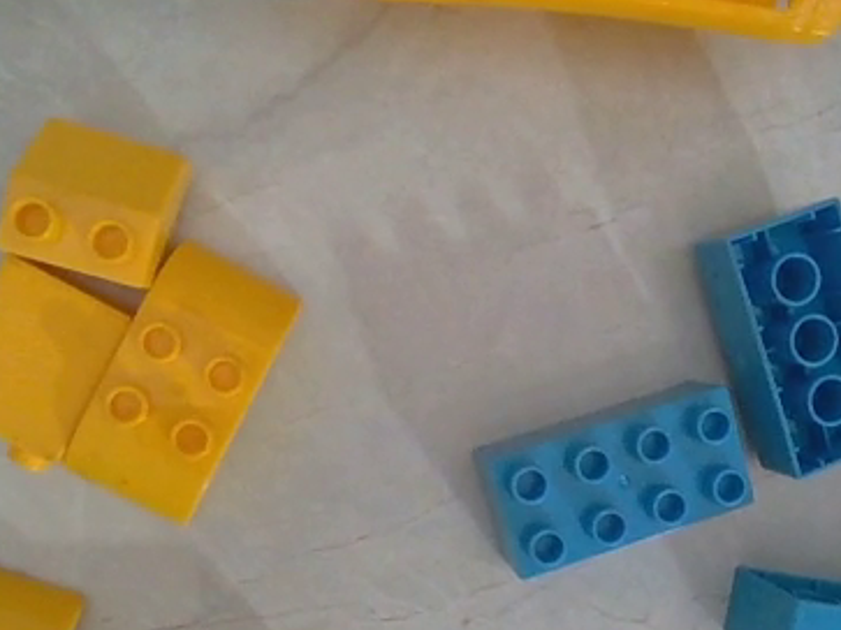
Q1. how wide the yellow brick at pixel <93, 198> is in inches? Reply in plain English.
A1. Probably around 1.3in.

